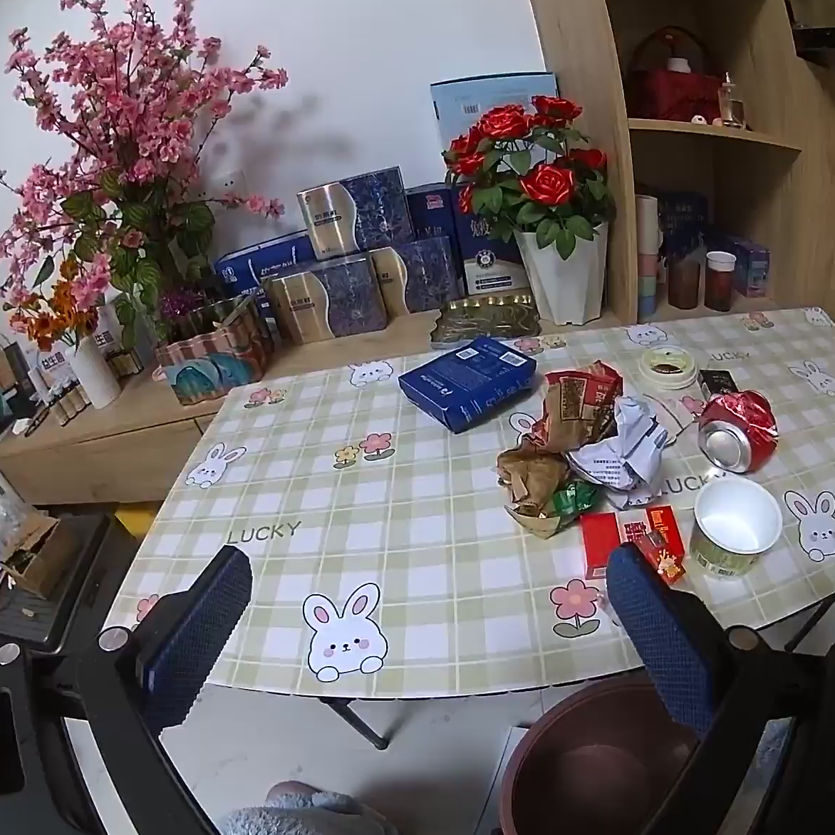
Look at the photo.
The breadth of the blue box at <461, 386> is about 162 millimetres.
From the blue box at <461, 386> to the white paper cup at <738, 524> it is 364 millimetres.
